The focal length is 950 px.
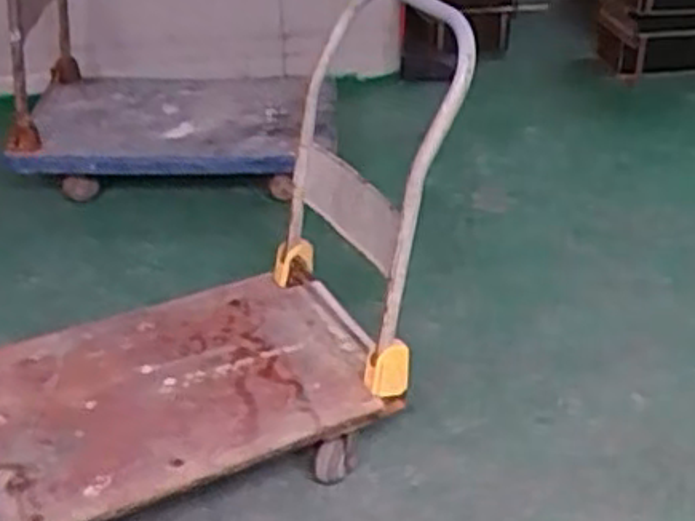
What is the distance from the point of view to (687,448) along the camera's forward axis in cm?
177.9

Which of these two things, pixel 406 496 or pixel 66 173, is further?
pixel 66 173

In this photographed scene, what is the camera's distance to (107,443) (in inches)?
62.80

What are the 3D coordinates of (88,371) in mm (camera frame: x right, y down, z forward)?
(-451, 196, 1744)

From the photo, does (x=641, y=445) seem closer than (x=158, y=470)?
No

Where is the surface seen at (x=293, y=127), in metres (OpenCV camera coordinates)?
(-0.141, -0.355, 2.571)

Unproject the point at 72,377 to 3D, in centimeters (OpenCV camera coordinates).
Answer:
(-47.9, 20.7, 175.1)

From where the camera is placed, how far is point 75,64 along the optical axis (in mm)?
2825

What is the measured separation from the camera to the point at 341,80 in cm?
294.0

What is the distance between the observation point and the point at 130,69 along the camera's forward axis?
2845 millimetres

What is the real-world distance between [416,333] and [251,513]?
64.5 centimetres

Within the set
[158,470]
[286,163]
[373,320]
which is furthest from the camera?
[286,163]

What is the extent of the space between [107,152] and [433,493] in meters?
1.255

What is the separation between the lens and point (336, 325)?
1.848 m

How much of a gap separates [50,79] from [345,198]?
137.7 cm

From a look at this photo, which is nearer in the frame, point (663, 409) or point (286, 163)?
point (663, 409)

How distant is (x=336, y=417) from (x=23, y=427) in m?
0.511

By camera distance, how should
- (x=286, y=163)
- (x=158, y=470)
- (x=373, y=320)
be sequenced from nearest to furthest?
1. (x=158, y=470)
2. (x=373, y=320)
3. (x=286, y=163)

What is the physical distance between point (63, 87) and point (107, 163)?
1.503 ft

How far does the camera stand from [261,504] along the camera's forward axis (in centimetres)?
170.1

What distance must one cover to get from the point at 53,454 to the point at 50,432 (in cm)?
5.0

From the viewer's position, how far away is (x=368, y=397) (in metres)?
1.649

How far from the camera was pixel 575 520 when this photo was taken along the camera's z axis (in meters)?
1.645
